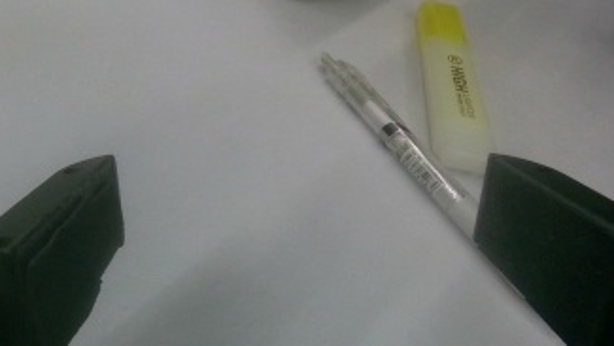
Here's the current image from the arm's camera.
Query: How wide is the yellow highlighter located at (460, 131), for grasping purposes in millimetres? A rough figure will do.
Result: The yellow highlighter located at (460, 131) is roughly 23mm across.
